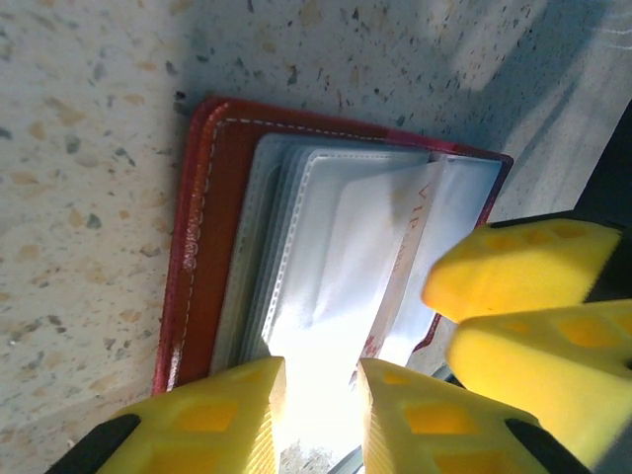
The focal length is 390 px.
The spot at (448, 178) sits 13.4cm from the camera.
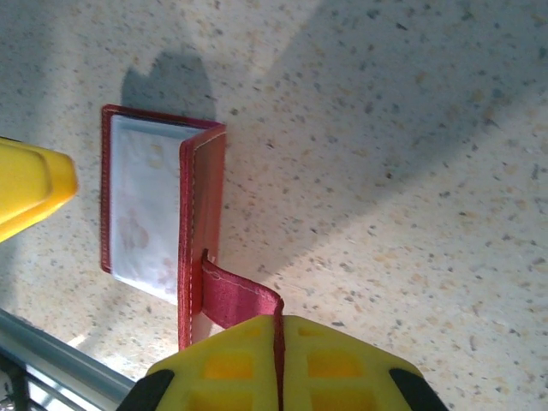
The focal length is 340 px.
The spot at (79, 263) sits 23.8cm from the camera.
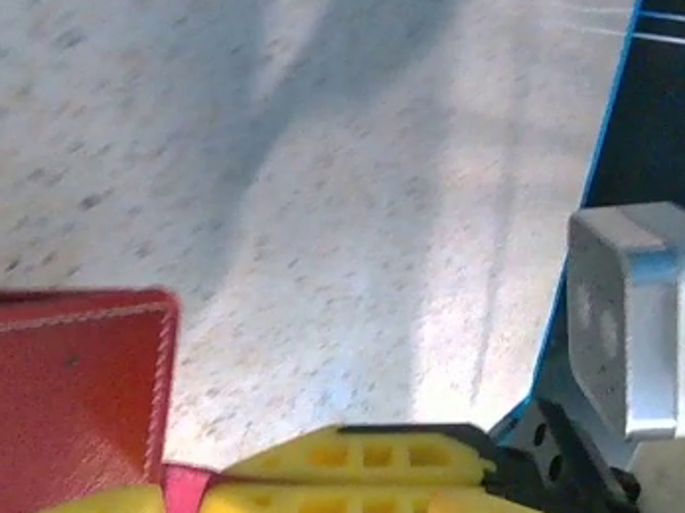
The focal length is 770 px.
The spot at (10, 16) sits 14.0cm from the camera.
